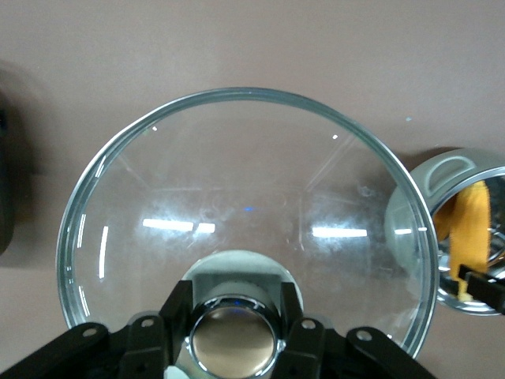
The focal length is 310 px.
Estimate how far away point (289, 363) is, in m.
0.09
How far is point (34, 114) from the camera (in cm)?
54.9
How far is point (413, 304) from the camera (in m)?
0.20
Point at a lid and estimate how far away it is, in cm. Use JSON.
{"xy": [174, 179], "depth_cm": 21.8}
